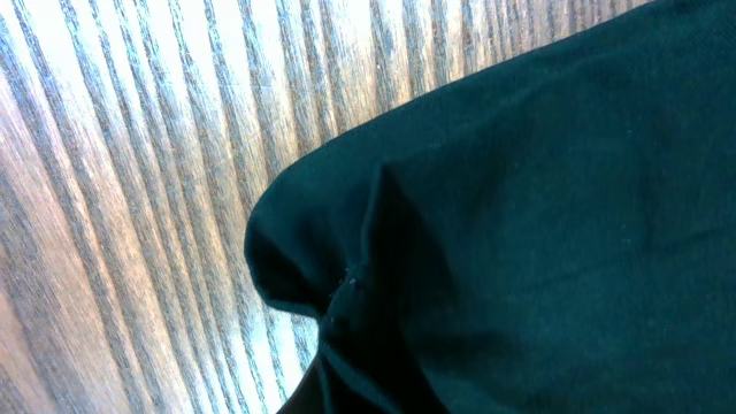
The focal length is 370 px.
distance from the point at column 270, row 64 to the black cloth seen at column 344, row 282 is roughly 5.0 centimetres
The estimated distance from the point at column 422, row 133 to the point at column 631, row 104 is 4.0 centimetres.
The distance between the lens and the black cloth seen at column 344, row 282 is 8.4 centimetres.
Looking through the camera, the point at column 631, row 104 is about 7.0 centimetres away.
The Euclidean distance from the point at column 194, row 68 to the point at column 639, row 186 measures 9.6 centimetres.
